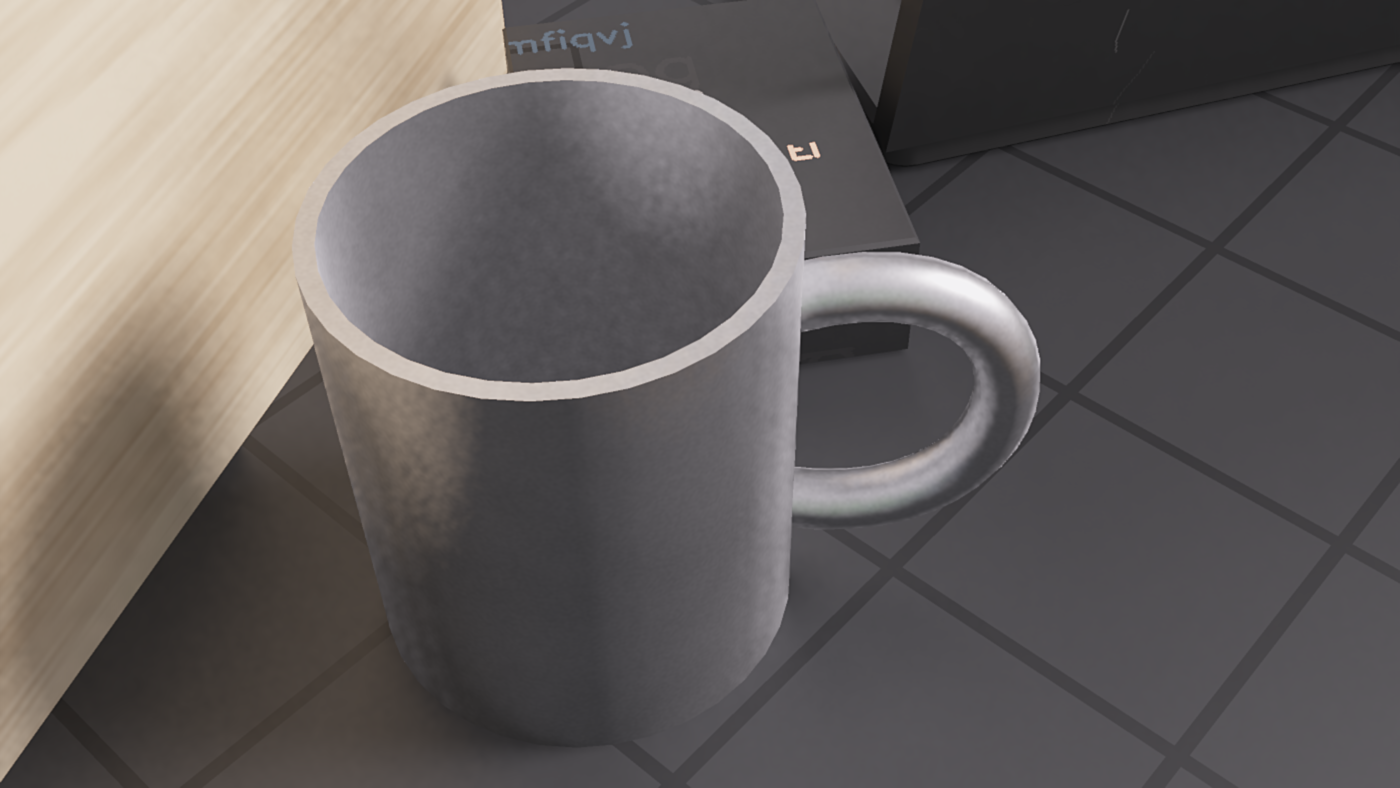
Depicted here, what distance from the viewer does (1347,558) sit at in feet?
0.89

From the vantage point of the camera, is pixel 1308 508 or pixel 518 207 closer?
pixel 518 207

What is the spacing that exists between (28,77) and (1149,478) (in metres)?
0.20

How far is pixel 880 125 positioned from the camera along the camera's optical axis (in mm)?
338

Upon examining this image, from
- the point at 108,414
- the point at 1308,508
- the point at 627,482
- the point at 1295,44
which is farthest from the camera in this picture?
the point at 1295,44

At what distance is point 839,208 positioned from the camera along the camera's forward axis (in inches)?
11.55

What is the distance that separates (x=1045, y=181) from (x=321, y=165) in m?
0.15

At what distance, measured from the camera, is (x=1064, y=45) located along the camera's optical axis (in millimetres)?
326

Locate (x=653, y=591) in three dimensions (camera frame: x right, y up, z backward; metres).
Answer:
(-0.007, -0.028, -0.222)

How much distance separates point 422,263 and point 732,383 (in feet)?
0.23

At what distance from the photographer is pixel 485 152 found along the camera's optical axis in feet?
0.80

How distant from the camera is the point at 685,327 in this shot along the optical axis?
26.6 centimetres

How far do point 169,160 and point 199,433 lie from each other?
5.2cm

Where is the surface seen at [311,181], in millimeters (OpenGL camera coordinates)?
(-74, 40, -296)

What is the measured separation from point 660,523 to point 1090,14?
0.17 meters

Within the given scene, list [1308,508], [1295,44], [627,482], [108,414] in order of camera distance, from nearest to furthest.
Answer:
1. [627,482]
2. [108,414]
3. [1308,508]
4. [1295,44]

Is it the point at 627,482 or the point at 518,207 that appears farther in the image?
the point at 518,207

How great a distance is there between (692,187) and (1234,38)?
161mm

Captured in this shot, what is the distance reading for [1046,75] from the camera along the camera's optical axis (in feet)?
1.09

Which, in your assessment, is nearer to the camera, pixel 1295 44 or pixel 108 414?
pixel 108 414

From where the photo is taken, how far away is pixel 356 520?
28.0cm

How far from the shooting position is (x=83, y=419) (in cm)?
24.4

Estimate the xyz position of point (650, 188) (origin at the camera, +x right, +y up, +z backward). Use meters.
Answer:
(-0.008, 0.033, -0.248)
